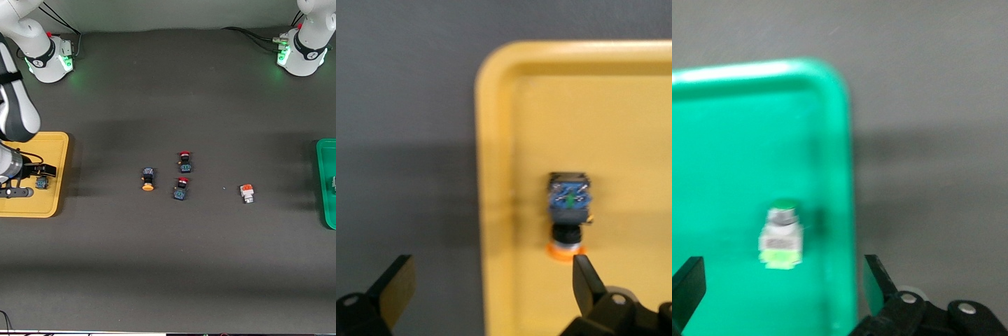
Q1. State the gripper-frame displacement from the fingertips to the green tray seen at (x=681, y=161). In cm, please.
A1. Left by 11.0 cm, up by 6.2 cm, forward by 11.3 cm

